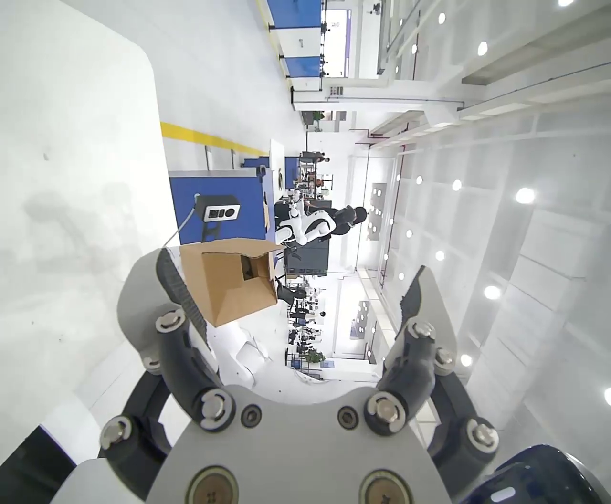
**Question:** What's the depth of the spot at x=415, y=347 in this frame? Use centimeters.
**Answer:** Approx. 7.7 cm

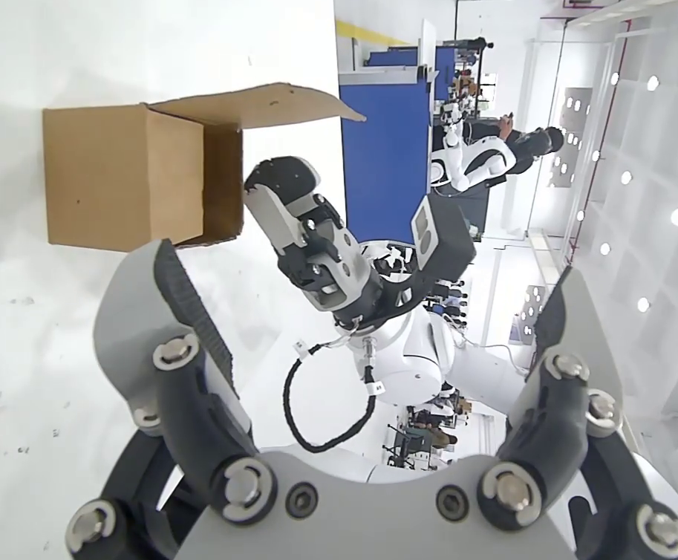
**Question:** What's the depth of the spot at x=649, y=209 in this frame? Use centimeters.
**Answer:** Approx. 570.1 cm

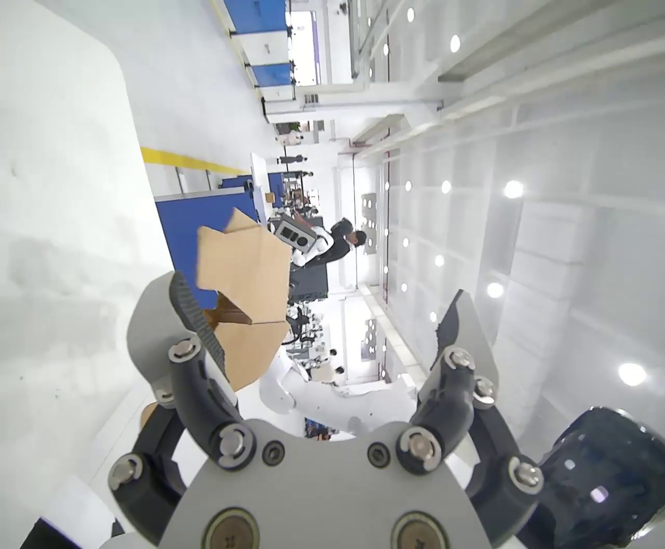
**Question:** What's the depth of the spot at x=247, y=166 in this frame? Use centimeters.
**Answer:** Approx. 426.0 cm

